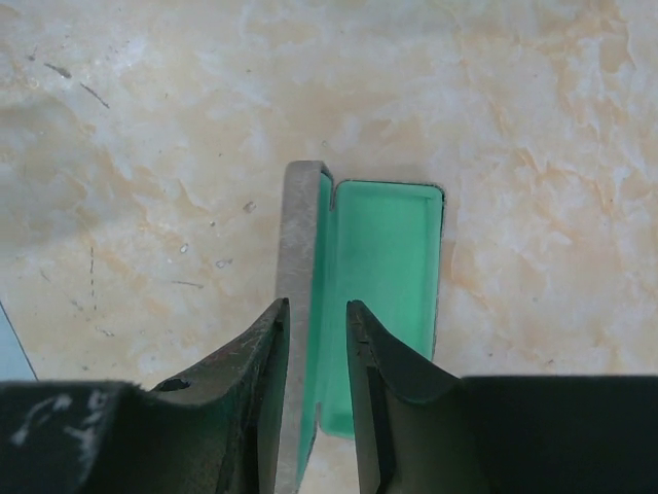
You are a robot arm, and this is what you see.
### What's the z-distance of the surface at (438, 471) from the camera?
4.6 cm

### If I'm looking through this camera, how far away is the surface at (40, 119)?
22.7 cm

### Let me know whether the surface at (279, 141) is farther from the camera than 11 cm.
yes

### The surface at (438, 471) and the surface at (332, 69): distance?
25.0 cm

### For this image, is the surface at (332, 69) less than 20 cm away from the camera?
no

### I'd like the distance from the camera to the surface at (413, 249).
26.7 cm

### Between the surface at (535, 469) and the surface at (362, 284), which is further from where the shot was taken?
the surface at (362, 284)

